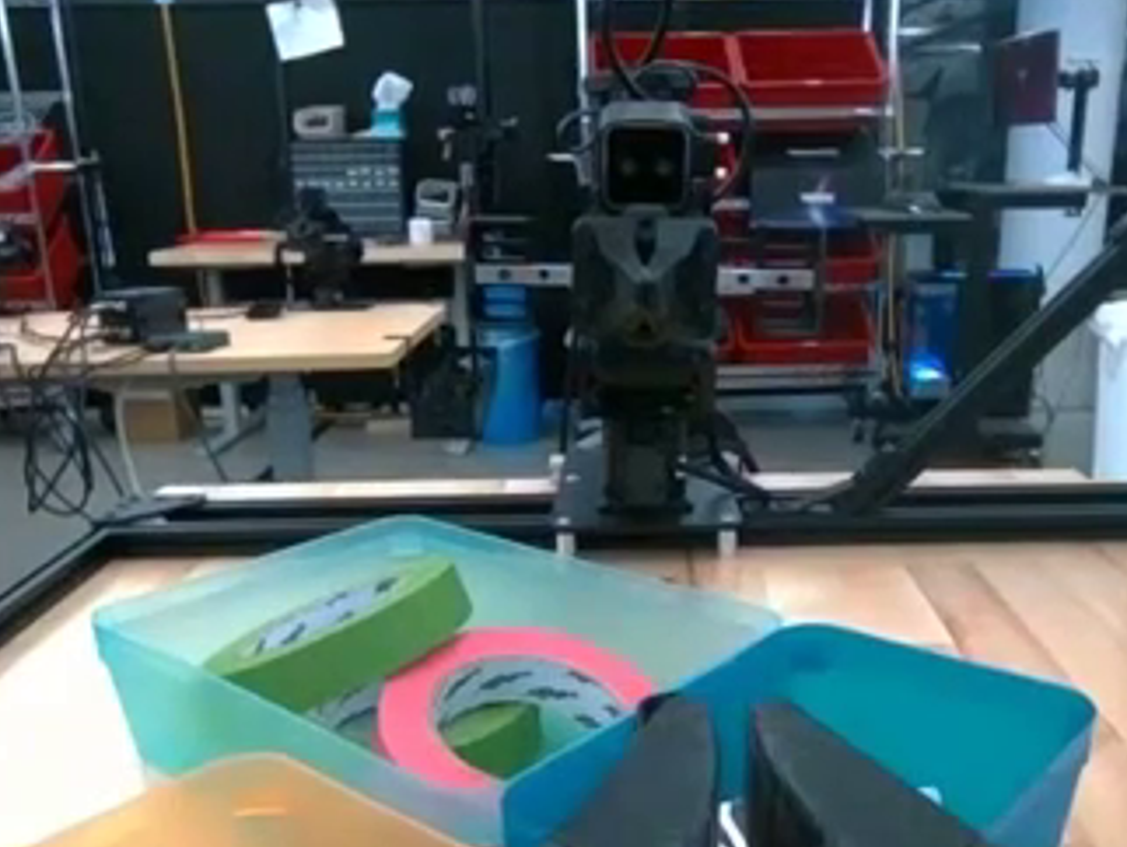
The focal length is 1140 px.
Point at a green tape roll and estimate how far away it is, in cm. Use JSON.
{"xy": [348, 638], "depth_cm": 43.8}
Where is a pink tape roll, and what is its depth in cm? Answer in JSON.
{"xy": [502, 666], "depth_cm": 47.6}
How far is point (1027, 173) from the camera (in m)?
3.869
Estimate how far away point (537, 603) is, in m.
0.554
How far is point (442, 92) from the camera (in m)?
4.001
